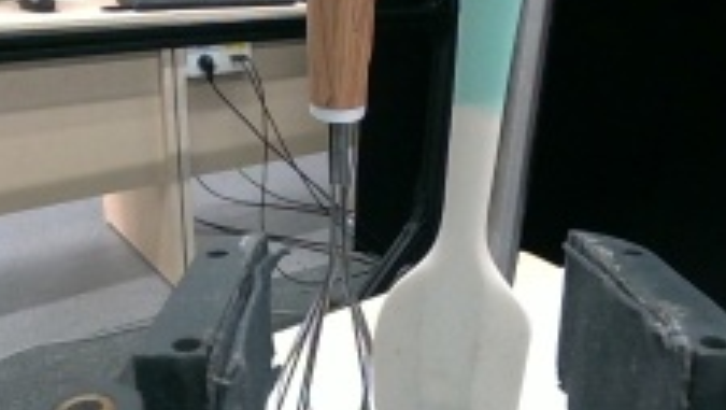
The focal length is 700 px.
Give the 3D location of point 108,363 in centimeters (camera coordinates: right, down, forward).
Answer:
(-57.8, 36.0, 156.8)

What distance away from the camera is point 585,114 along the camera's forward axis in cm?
141.7

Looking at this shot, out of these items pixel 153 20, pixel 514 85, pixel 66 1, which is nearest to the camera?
pixel 514 85

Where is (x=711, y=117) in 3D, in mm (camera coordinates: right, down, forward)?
(606, -150, 1224)

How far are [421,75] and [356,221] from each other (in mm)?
425

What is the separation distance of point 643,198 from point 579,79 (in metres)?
0.269

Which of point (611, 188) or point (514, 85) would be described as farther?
point (611, 188)

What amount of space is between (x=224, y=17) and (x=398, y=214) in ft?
2.371

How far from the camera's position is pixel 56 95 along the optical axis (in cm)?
151.5

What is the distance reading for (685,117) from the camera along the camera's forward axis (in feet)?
4.134

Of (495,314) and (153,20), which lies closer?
(495,314)

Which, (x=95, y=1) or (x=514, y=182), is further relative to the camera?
(x=95, y=1)

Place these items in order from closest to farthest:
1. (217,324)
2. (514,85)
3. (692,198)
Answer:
(217,324) < (514,85) < (692,198)

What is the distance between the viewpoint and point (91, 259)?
205.6cm

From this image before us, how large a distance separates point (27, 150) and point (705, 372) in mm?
1642

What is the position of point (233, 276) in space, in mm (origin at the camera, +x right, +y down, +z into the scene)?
(-17, 9, 91)

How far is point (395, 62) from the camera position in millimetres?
1570

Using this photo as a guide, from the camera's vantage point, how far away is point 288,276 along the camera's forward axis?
1940mm

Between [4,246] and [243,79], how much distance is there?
0.959m

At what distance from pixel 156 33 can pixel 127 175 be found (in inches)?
24.98

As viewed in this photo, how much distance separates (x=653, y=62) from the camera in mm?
1287

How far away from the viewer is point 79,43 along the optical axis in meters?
1.058

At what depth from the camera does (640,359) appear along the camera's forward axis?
8.2cm
